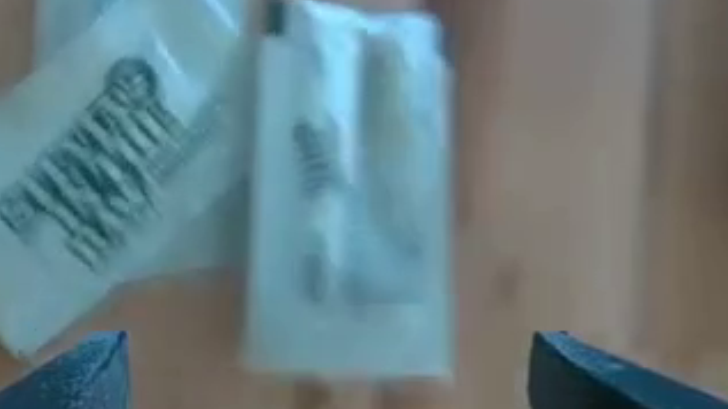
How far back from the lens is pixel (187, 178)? 0.128 m
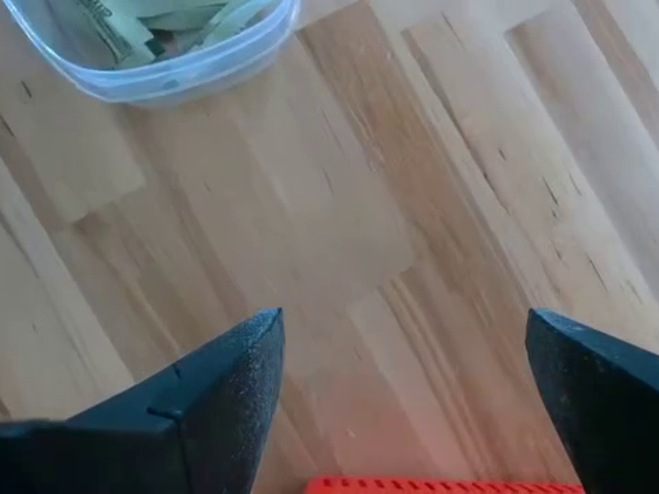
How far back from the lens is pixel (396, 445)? 0.195 m
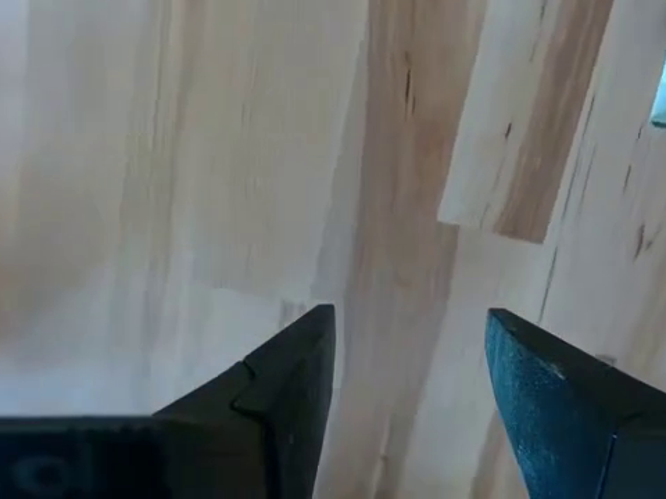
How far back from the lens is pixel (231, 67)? 0.185 m
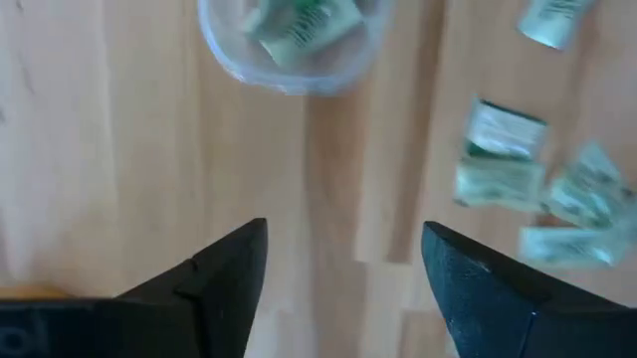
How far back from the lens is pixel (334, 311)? 0.259 m
